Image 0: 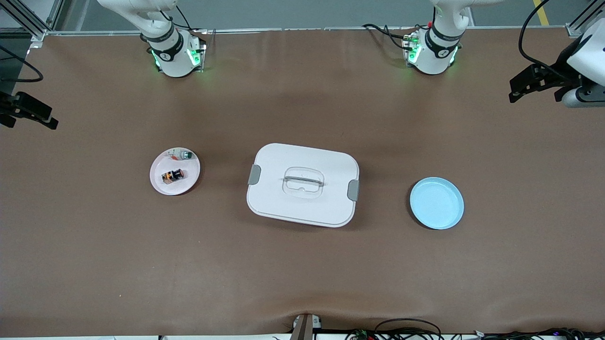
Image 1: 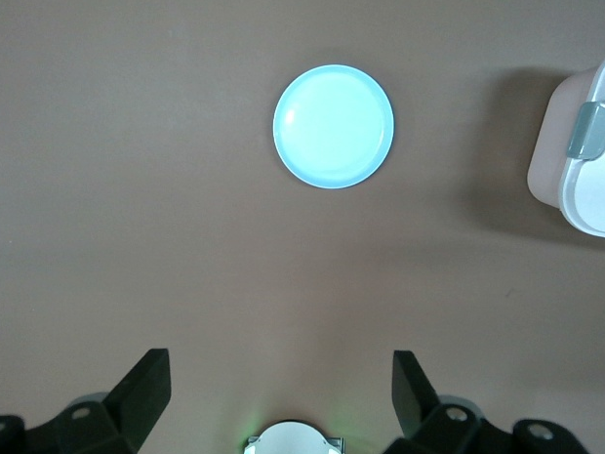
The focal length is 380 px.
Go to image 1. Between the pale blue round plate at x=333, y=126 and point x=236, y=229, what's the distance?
approx. 234 mm
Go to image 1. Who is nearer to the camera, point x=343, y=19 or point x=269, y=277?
point x=343, y=19
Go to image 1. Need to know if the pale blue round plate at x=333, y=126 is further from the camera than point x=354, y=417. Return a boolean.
false
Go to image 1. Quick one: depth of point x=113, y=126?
approx. 616 mm
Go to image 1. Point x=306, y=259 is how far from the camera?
approx. 651 mm
